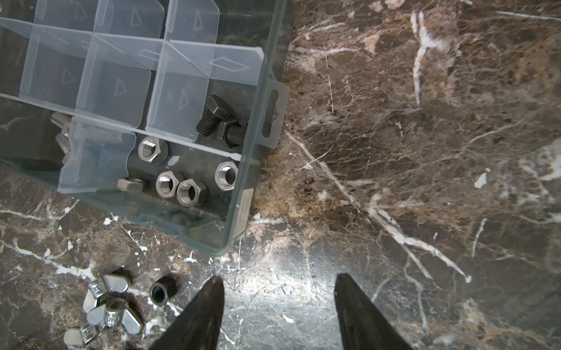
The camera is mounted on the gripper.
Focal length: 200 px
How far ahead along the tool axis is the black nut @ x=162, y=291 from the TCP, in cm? 6.6 cm.
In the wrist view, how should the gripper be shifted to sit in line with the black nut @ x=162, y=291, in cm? Left: 11.7 cm and down: 10.0 cm.
